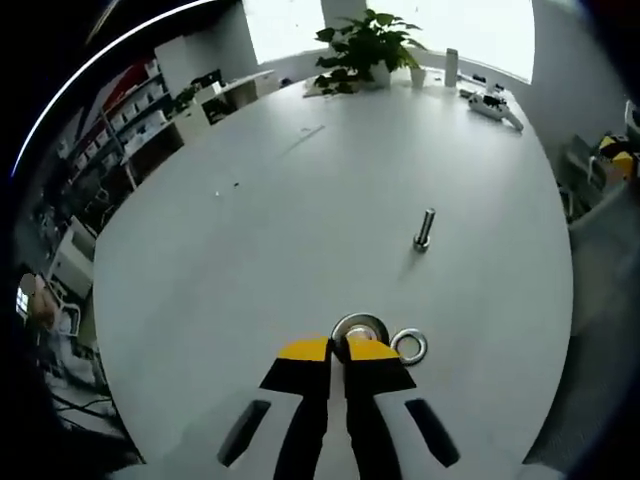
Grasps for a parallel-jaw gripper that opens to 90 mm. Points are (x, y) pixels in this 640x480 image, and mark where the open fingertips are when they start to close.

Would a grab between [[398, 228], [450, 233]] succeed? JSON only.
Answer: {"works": true}

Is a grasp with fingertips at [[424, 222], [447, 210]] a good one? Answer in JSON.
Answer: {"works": false, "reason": "finger_hits_object"}

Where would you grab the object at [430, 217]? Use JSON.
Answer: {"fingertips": [[411, 245], [437, 218]]}

